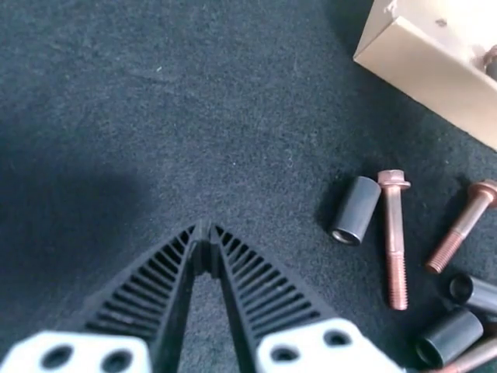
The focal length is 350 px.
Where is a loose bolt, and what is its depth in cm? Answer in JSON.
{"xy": [395, 237], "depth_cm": 18.4}
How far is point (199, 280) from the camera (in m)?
0.156
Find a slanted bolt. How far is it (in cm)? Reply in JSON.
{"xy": [460, 225], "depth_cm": 19.8}
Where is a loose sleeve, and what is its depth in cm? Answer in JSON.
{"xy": [356, 210], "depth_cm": 17.8}
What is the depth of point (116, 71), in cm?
17.1
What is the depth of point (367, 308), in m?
0.175
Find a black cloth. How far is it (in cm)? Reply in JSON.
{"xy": [117, 93], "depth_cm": 16.8}
